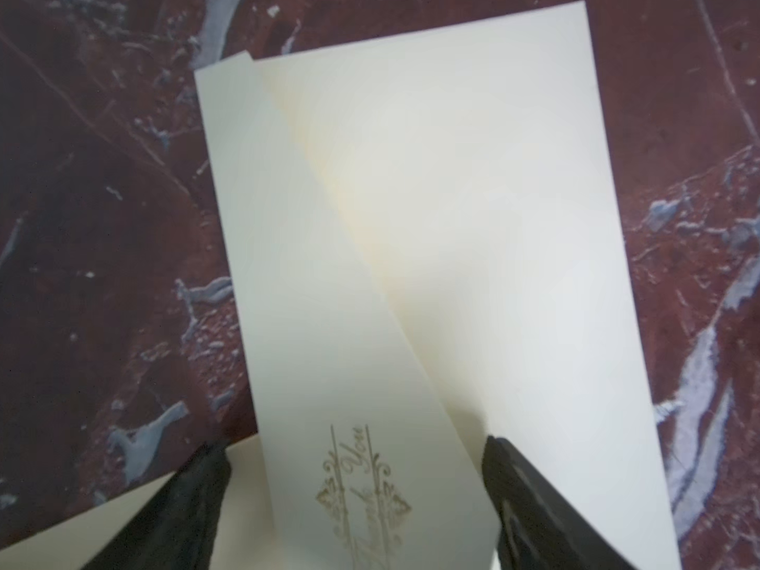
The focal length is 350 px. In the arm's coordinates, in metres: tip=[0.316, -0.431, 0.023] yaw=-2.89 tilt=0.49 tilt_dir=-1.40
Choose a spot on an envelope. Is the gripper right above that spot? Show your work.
Envelope: pixel (451, 214)
Going straight down, the gripper lands at: (353, 450)
Offset right in the picture ≈ 0.028 m
Offset up in the picture ≈ 0.061 m
Picture right, in the arm's axes = (cos(yaw), sin(yaw)) = (cos(-2.89), sin(-2.89)) = (-0.969, -0.249)
Picture up, in the arm's axes = (-sin(yaw), cos(yaw)) = (0.249, -0.969)
Move = offset right · picture right + offset up · picture up = 0.028 · (-0.969, -0.249) + 0.061 · (0.249, -0.969) = (-0.012, -0.066) m
Target = tip + move = (0.316, -0.431) + (-0.012, -0.066) = (0.304, -0.497) m
Length of the move = √((-0.012)² + (-0.066)²) = 0.067 m
Lined up (within 0.02 m)? 0.067 ≥ 0.02, so no
